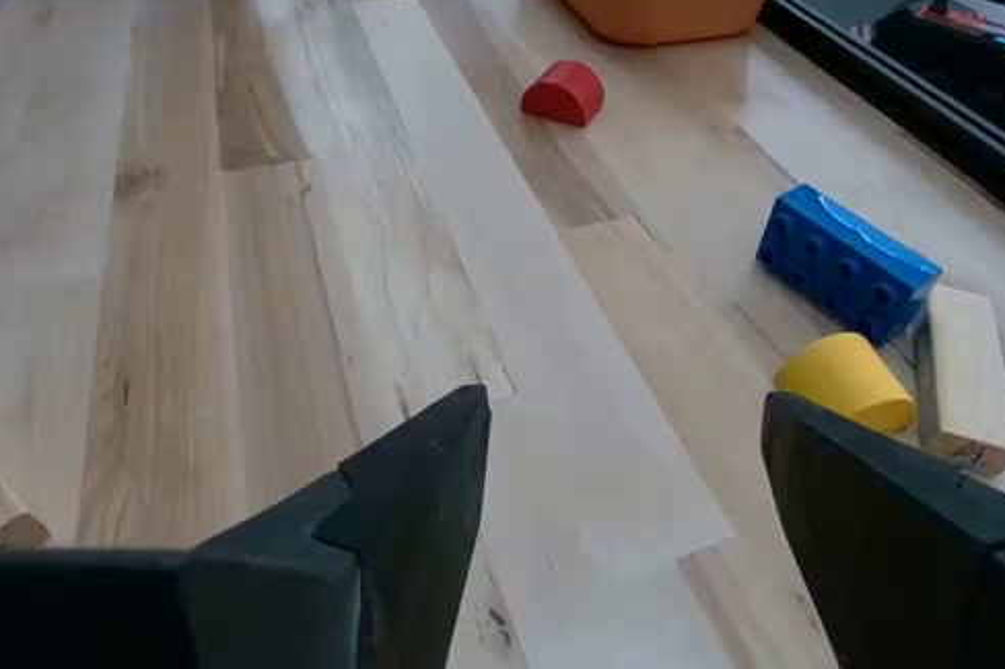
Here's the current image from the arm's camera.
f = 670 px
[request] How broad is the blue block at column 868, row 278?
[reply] 3.6 cm
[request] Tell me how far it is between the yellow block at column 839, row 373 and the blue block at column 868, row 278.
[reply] 4.6 cm
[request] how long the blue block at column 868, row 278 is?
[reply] 6.5 cm
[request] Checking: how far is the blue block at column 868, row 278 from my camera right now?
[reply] 24.7 cm
